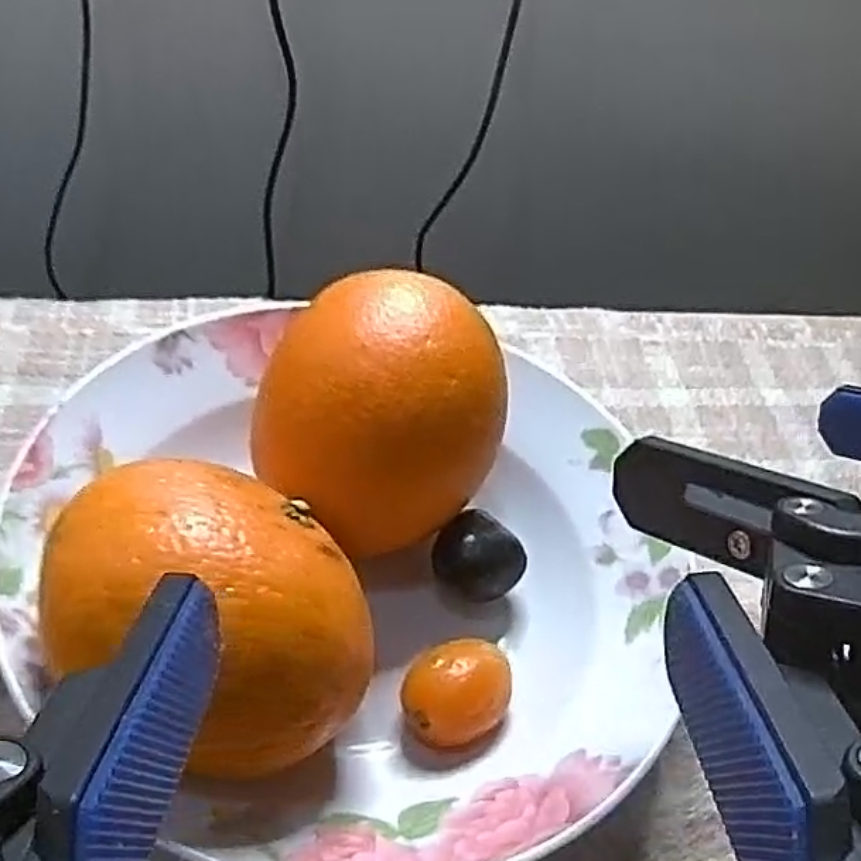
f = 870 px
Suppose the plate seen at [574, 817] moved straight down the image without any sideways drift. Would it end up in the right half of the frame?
yes
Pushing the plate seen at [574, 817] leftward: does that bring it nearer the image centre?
yes
